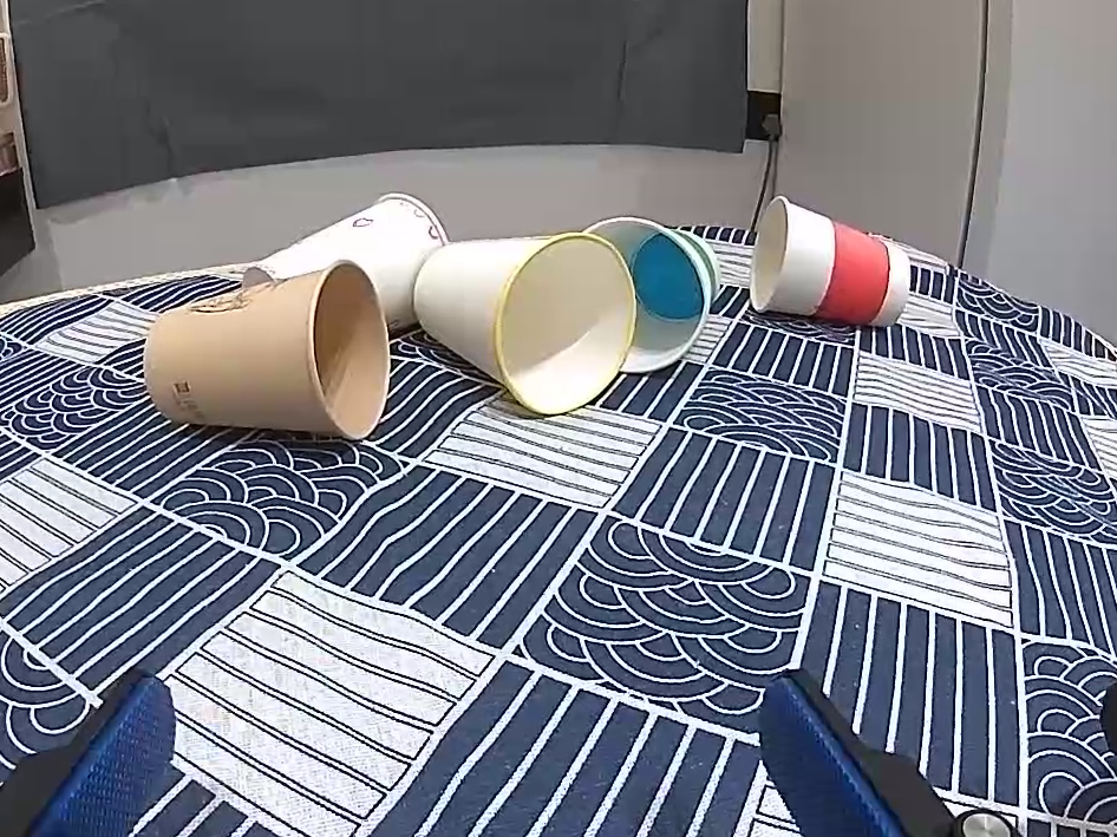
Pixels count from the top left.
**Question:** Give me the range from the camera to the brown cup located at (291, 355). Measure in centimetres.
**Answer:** ~24.7 centimetres.

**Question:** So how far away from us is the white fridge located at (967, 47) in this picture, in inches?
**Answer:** ~24.7 inches.

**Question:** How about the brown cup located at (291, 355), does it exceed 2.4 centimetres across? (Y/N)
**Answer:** Y.

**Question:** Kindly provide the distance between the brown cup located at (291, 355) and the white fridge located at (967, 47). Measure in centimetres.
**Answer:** ~93.2 centimetres.

